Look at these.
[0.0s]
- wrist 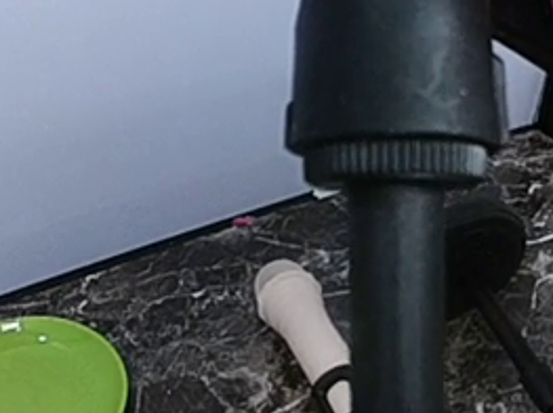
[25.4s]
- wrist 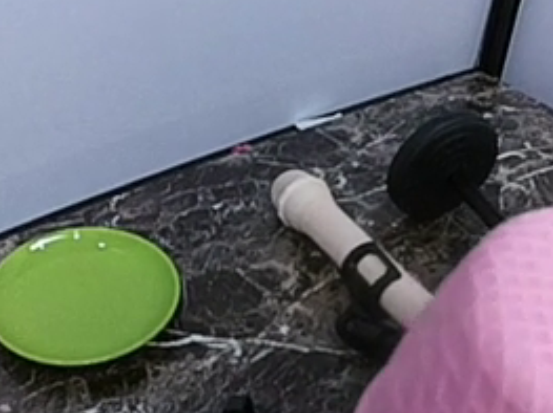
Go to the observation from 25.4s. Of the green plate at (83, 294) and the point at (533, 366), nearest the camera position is the point at (533, 366).
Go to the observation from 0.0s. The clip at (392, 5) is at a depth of 0.074 m.
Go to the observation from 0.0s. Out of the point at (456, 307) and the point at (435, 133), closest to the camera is the point at (435, 133).
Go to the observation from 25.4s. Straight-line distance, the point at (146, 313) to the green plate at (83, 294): 0.054 m.
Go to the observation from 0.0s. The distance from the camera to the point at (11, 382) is 0.475 m.
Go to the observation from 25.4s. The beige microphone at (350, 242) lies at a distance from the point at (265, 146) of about 0.226 m.
